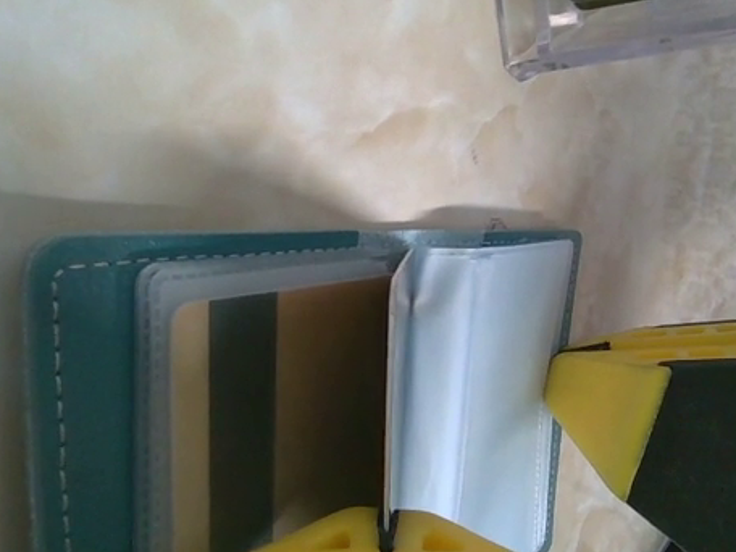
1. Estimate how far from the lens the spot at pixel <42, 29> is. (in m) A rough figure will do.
around 0.07 meters
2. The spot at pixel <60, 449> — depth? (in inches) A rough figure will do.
around 3 inches
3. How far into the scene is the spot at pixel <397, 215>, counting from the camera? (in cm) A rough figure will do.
around 13 centimeters
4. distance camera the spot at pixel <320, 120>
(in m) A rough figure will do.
around 0.11 meters
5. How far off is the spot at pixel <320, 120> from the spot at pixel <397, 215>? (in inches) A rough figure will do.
around 1 inch
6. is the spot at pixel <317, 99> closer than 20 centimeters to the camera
yes
